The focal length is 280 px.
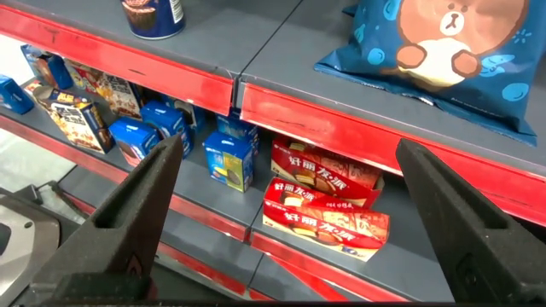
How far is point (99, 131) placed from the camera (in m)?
0.666

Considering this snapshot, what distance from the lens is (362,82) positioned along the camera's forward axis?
0.955 feet

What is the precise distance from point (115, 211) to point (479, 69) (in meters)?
0.275

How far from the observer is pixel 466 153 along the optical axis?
0.249 meters

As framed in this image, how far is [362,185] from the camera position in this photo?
0.567 meters

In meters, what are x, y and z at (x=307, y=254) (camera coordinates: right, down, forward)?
(0.075, 0.218, 0.597)

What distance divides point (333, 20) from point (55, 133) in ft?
2.565

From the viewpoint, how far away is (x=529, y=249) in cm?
7.0

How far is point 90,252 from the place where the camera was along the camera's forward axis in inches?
2.64

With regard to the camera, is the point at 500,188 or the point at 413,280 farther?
the point at 413,280

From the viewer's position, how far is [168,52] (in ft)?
1.047

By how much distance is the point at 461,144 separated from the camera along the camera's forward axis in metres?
0.250

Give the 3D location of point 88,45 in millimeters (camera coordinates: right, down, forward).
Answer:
(-232, -135, 350)

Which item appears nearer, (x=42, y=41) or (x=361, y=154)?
(x=361, y=154)

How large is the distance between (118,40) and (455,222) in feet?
1.264

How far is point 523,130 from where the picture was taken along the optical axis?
25.0cm

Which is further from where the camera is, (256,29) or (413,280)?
(413,280)

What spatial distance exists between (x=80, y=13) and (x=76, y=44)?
42 millimetres

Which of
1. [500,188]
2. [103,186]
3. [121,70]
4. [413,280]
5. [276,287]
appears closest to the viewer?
[500,188]

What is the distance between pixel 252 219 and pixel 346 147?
15.86 inches

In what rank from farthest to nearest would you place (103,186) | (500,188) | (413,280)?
(103,186) → (413,280) → (500,188)

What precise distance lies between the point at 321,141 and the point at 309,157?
303 mm

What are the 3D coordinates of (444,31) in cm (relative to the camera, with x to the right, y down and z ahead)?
(13.9, -9.8, 22.6)
